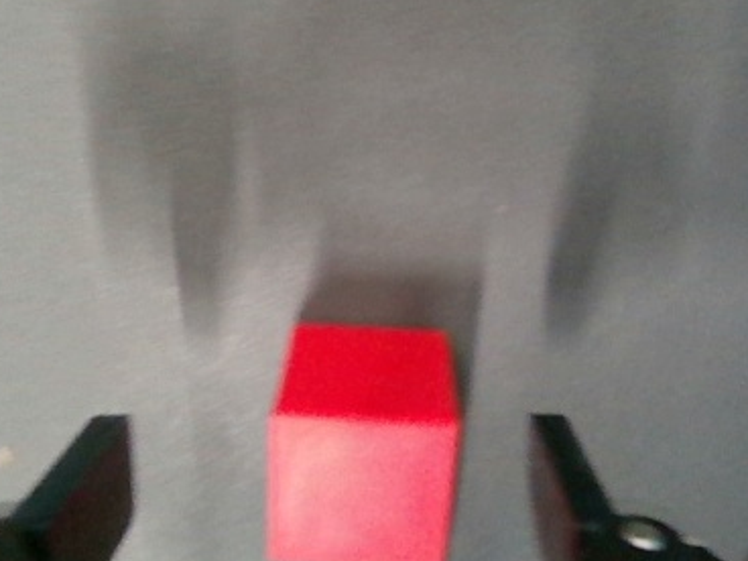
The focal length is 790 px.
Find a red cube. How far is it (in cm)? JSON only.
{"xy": [366, 411], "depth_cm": 14.7}
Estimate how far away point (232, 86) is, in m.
0.163
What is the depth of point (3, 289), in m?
0.177
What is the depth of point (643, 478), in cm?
18.8
